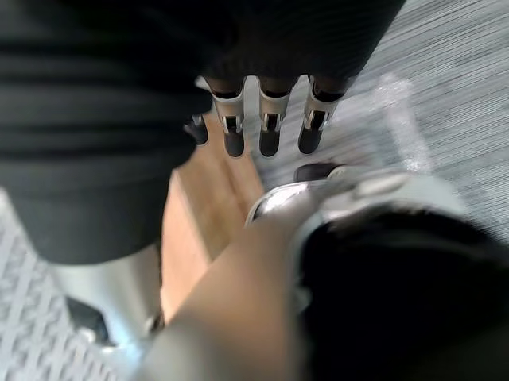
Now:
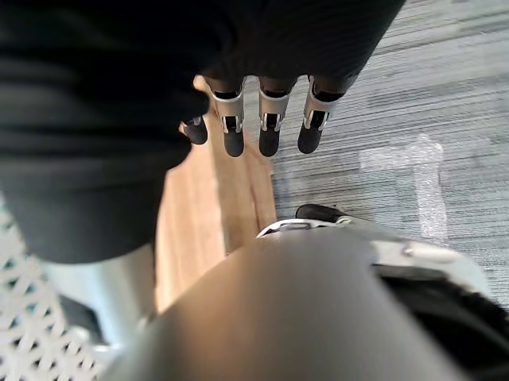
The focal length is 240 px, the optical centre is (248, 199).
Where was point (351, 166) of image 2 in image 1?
hidden
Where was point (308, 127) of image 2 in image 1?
on the gripper
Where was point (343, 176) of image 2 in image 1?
hidden
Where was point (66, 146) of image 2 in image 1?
on the gripper
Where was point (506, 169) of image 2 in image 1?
[475, 88]
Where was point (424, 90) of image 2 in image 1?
hidden
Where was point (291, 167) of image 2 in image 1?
hidden
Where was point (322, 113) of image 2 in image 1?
on the gripper
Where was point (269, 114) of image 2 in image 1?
on the gripper
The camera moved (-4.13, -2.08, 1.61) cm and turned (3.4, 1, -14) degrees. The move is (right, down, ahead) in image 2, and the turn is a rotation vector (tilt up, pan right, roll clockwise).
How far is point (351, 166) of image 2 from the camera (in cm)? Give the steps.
In image 1: hidden, so can't triangulate
Depth ≈ 60.8 cm
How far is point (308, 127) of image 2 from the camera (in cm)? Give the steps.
In image 1: it moves with the camera, so can't triangulate
Depth ≈ 15.0 cm
